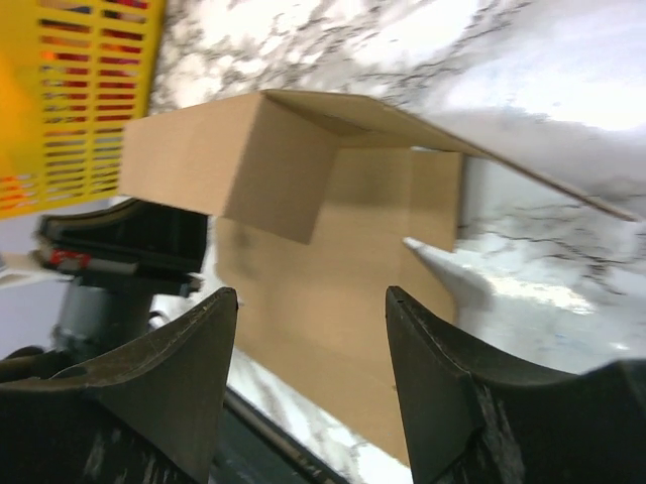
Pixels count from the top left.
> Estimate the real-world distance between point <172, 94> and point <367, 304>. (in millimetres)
~326 mm
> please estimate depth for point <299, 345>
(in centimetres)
Somewhere near 31.2 cm.
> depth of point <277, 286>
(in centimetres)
The depth is 32.3 cm.
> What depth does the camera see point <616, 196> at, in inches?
Depth: 5.6 in.
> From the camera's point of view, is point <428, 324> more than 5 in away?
nope
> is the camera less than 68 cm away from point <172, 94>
yep
